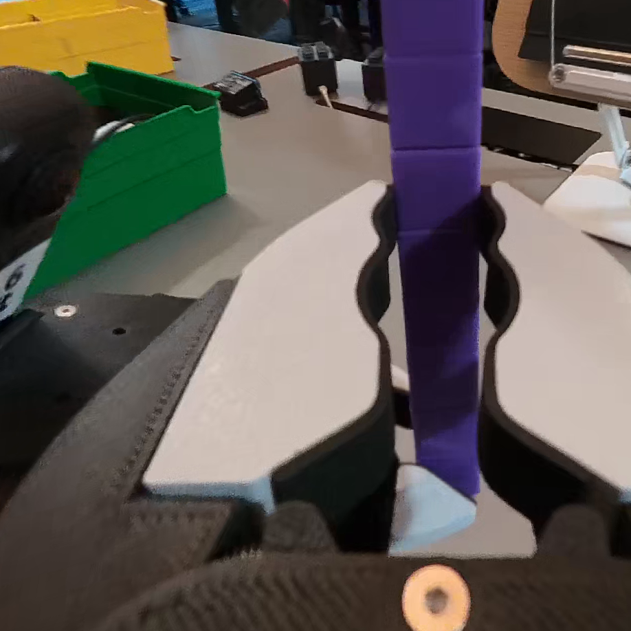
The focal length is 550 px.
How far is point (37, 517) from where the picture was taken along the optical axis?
7.3 centimetres

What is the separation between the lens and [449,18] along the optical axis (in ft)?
0.311

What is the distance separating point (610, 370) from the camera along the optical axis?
0.242ft

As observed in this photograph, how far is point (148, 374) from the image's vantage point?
0.286 feet

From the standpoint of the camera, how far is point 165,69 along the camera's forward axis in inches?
35.08

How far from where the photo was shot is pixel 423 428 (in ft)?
0.536

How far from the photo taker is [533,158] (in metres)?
0.555

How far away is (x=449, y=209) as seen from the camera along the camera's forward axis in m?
0.120

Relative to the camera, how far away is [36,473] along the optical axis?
7.8cm
